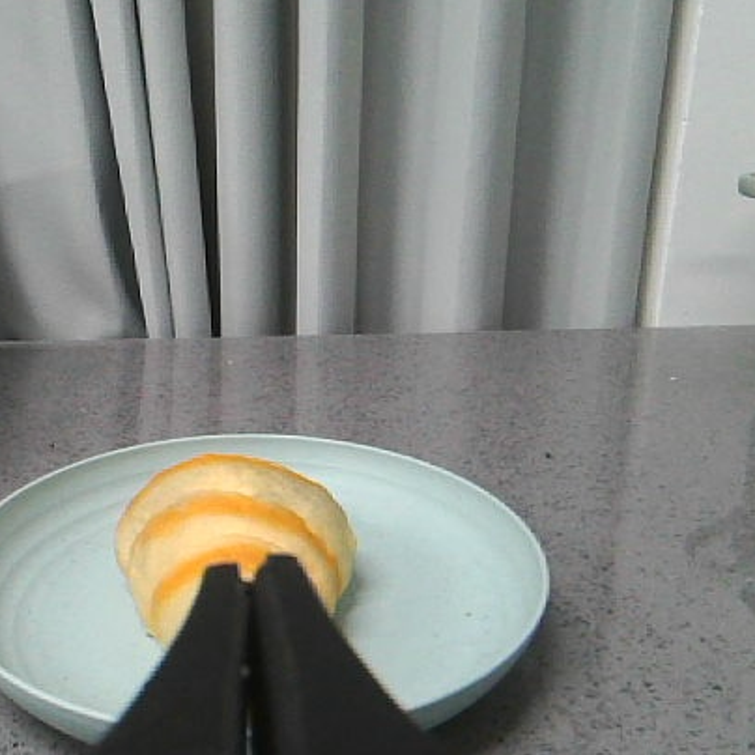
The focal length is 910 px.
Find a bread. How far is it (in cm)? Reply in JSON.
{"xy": [217, 509], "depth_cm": 29.9}
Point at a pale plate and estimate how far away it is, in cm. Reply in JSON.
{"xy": [441, 608], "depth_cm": 31.7}
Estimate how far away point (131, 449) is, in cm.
39.5
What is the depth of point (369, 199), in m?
0.690
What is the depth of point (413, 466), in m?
0.380
